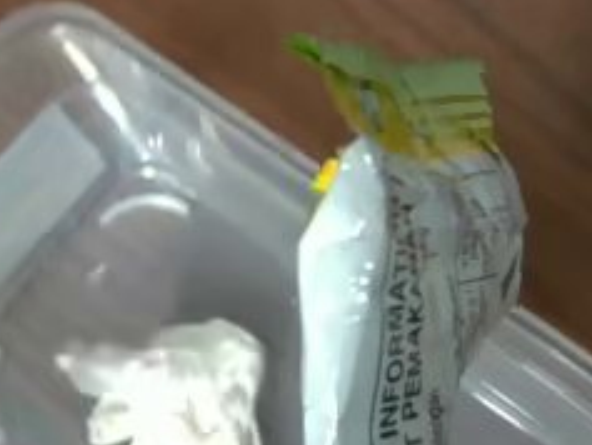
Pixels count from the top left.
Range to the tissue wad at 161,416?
Approximately 25.3 cm

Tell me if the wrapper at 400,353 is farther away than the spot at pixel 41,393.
No

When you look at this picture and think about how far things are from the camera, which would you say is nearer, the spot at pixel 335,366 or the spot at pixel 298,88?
The spot at pixel 335,366

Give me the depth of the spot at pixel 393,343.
Approximately 7.3 cm

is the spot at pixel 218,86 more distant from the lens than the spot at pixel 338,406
Yes

